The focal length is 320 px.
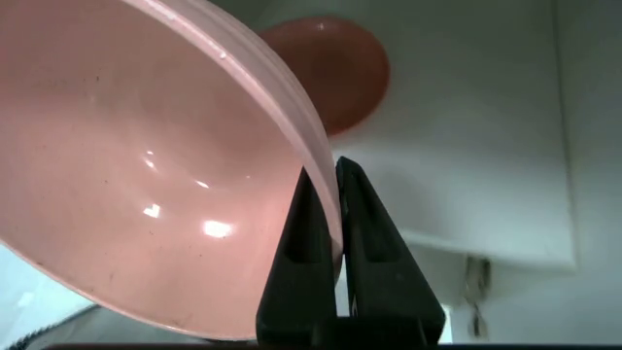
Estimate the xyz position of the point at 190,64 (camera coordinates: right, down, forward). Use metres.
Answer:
(-0.047, -0.044, 0.124)

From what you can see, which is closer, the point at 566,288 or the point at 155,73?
the point at 155,73

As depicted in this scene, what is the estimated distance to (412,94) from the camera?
27.3cm

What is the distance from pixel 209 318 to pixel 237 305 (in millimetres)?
15

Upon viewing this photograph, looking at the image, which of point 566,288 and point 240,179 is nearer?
point 240,179

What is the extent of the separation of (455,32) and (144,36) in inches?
10.63

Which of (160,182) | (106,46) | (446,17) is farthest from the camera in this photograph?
(446,17)

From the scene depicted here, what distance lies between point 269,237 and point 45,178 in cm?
10.3

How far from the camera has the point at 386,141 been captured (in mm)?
262

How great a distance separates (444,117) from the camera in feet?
0.849

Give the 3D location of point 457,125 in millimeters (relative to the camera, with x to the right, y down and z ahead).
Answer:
(117, -40, 254)

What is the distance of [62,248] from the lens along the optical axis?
0.145 metres

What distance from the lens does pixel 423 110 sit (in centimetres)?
26.5

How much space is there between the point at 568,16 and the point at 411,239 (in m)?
0.239

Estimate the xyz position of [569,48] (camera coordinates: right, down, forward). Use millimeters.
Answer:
(211, -105, 259)

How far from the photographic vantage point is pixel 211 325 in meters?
0.145

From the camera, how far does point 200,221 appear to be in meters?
0.161

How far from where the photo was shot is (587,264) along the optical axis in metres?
0.197

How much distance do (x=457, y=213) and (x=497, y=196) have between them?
30mm

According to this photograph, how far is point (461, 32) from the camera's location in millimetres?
287

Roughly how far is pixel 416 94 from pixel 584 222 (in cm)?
14.8

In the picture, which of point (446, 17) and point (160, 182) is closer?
point (160, 182)

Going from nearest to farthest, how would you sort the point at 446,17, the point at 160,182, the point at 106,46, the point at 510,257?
the point at 106,46, the point at 160,182, the point at 510,257, the point at 446,17
